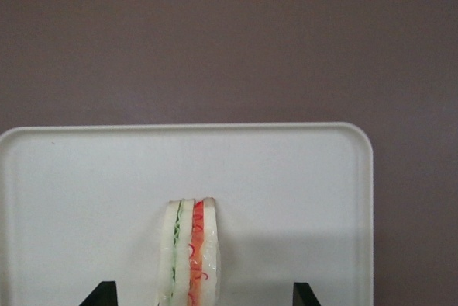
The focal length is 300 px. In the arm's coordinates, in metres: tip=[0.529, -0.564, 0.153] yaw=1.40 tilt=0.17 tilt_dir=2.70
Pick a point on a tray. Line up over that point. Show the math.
Tray: at (290, 194)
Spot straight below the gripper: (210, 249)
Gap right in the image ≈ 0.082 m
Gap up in the image ≈ 0.048 m
Image right, in the arm's axes = (cos(yaw), sin(yaw)) = (cos(1.40), sin(1.40)) = (0.170, 0.985)
Image up, in the arm's axes = (-sin(yaw), cos(yaw)) = (-0.985, 0.170)
Move = gap right × image right + gap up × image up = 0.082 × (0.170, 0.985) + 0.048 × (-0.985, 0.170) = (-0.033, 0.089) m
Target = tip + move = (0.529, -0.564) + (-0.033, 0.089) = (0.496, -0.475) m
Distance to move = √((-0.033)² + 0.089²) = 0.095 m
Lined up to begin with (within 0.02 m)? 0.095 ≥ 0.02, so no
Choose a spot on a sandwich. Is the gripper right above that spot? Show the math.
Sandwich: at (189, 279)
Spot straight below the gripper: (210, 249)
Gap right in the image ≈ -0.017 m
Gap up in the image ≈ -0.020 m
Image right, in the arm's axes = (cos(yaw), sin(yaw)) = (cos(1.40), sin(1.40)) = (0.170, 0.985)
Image up, in the arm's axes = (-sin(yaw), cos(yaw)) = (-0.985, 0.170)
Move = gap right × image right + gap up × image up = -0.017 × (0.170, 0.985) + (-0.020) × (-0.985, 0.170) = (0.017, -0.020) m
Target = tip + move = (0.529, -0.564) + (0.017, -0.020) = (0.546, -0.584) m
Distance to move = √(0.017² + (-0.020)²) = 0.026 m
Lined up (within 0.02 m)? 0.026 ≥ 0.02, so no
